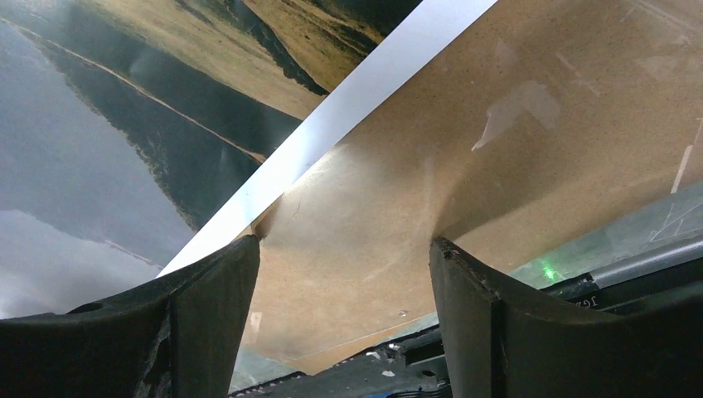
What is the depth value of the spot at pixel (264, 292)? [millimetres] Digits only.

180

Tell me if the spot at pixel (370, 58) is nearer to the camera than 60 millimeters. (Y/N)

N.

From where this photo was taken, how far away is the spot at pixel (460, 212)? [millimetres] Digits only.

137

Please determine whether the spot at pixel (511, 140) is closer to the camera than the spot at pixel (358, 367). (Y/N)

Y.

